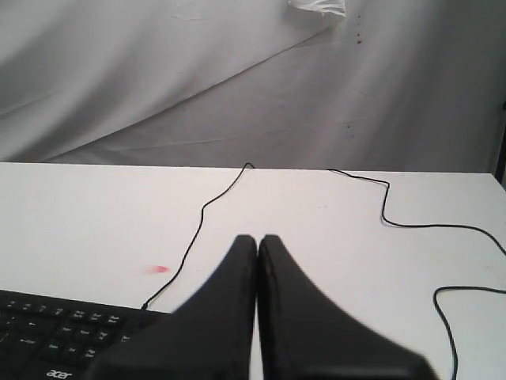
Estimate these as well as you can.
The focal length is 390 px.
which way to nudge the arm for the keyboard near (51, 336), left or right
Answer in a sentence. To center on the keyboard, the arm must translate left.
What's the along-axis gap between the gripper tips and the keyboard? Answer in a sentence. For the fingertips to be even with the keyboard, the arm must advance 0.192 m.
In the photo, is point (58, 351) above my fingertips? No.
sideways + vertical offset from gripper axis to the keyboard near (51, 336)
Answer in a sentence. The alignment correction needed for the keyboard near (51, 336) in the gripper frame is 0.186 m left and 0.196 m down.
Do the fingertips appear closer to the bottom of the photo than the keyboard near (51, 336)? No.
